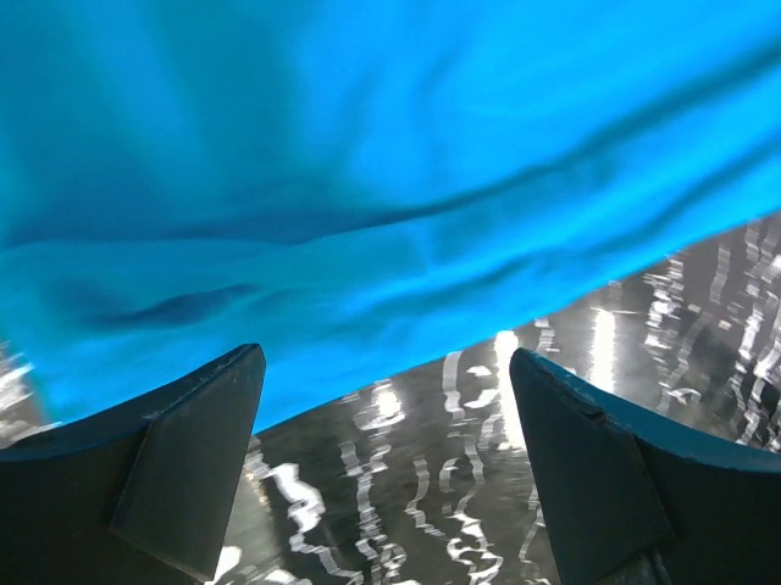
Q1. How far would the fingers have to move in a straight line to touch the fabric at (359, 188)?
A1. 6.4 cm

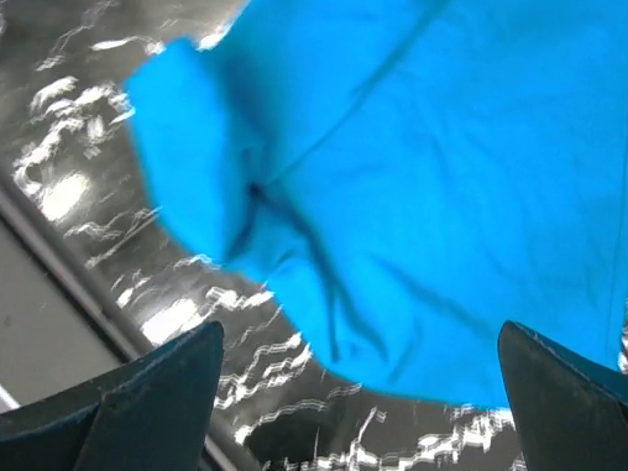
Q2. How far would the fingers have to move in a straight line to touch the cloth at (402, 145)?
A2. 16.9 cm

